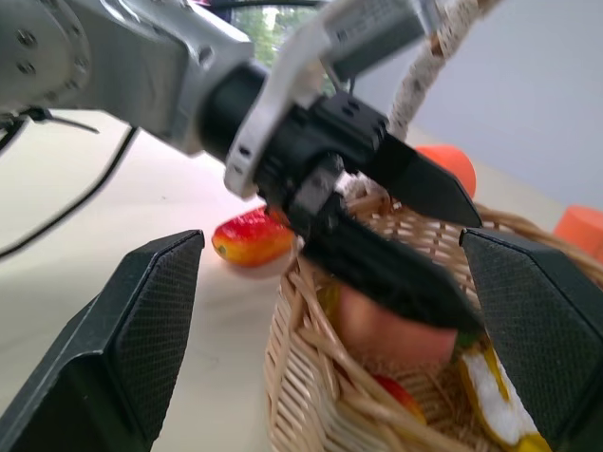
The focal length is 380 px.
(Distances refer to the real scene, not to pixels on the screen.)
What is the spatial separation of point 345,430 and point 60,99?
16.9 centimetres

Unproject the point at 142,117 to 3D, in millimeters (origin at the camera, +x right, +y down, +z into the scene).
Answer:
(-67, -46, 157)

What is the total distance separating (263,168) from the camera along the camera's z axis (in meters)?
0.147

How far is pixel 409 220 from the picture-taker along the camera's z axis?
0.260 m

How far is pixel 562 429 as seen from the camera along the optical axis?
0.066 m

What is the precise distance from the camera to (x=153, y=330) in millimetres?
69

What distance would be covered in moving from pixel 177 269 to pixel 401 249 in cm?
8.8

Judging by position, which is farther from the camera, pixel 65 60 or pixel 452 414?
pixel 452 414

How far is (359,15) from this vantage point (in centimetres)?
12.5

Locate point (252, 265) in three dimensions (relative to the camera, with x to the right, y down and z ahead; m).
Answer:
(-0.040, 0.032, 0.305)

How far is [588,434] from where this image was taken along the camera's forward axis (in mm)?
64

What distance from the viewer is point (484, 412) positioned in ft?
0.677

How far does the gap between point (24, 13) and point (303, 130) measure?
0.104 metres

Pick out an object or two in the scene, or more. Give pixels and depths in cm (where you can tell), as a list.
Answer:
- peach [392,330]
- mango [253,240]: 29.8 cm

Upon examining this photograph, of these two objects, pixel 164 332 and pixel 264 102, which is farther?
pixel 264 102

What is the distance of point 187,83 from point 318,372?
124mm

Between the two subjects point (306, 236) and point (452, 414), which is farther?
point (452, 414)

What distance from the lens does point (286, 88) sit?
0.134 meters
